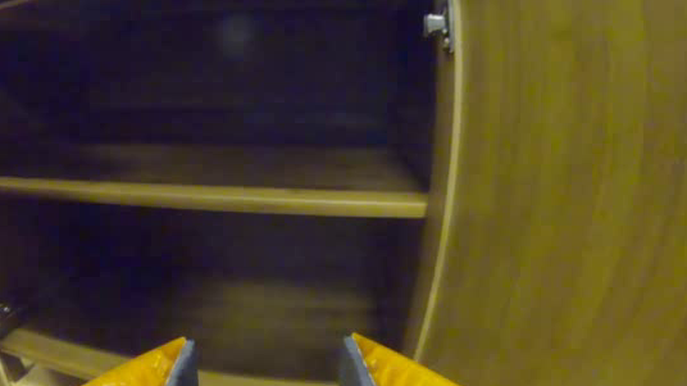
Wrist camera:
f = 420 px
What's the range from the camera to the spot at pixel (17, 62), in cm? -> 39.8 centimeters
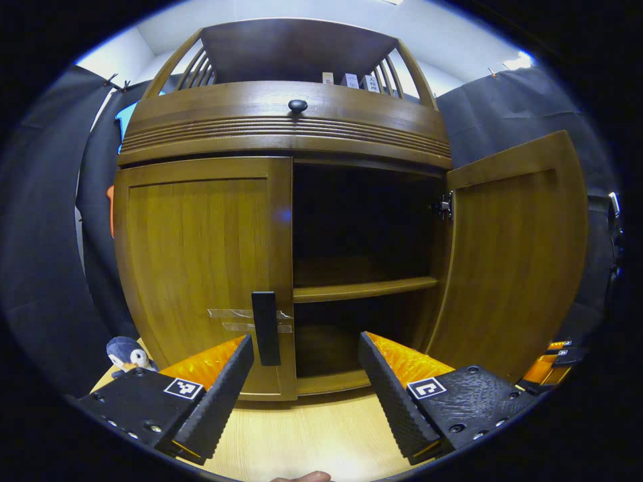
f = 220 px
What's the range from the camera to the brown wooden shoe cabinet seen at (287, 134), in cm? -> 24.0 centimeters
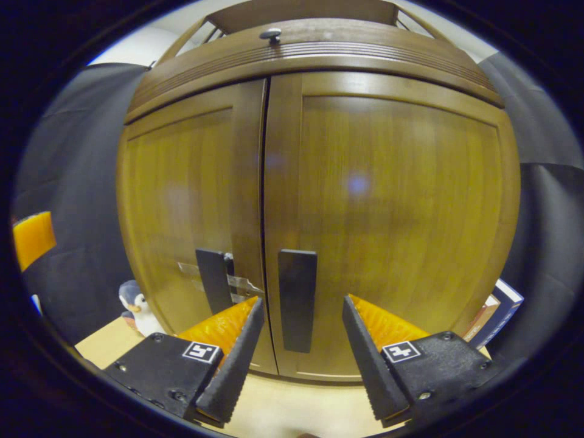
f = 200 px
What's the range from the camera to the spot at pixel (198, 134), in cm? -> 18.2 centimeters
